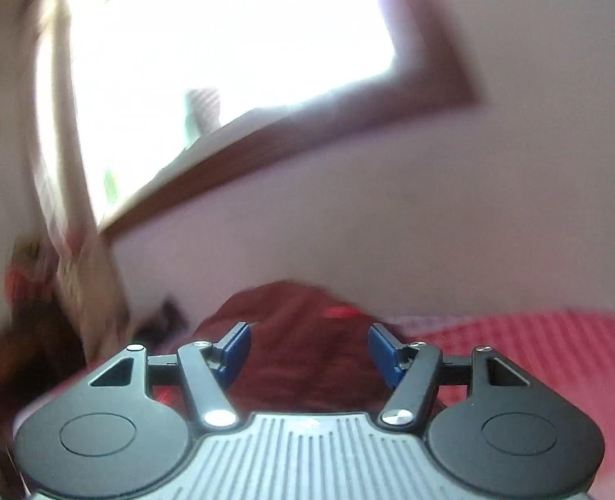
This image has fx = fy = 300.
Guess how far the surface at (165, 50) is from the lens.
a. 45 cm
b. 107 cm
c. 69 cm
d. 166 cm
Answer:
c. 69 cm
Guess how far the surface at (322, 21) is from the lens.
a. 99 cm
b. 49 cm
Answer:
b. 49 cm
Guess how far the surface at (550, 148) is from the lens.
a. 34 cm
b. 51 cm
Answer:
a. 34 cm
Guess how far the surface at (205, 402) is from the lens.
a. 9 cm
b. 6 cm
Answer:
b. 6 cm
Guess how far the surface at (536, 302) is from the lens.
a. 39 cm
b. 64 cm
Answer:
a. 39 cm
